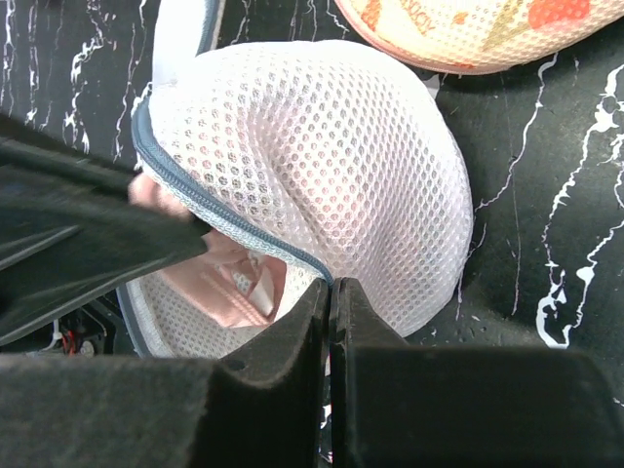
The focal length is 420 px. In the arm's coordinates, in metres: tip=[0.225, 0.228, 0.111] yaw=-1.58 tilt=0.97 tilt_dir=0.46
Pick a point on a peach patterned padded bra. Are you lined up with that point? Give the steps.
Peach patterned padded bra: pixel (468, 36)
Going straight down, the gripper lands at: (371, 277)
Error right in the image ≈ 0.032 m
Error up in the image ≈ 0.097 m
Image right, in the arm's axes = (cos(yaw), sin(yaw)) = (cos(-1.58), sin(-1.58)) = (-0.009, -1.000)
Image up, in the arm's axes = (-sin(yaw), cos(yaw)) = (1.000, -0.009)
Move = error right × image right + error up × image up = 0.032 × (-0.009, -1.000) + 0.097 × (1.000, -0.009) = (0.097, -0.033) m
Target = tip + move = (0.225, 0.228) + (0.097, -0.033) = (0.322, 0.195) m
Length of the move = √(0.097² + (-0.033)²) = 0.102 m
Lined up (within 0.02 m)? 0.102 ≥ 0.02, so no
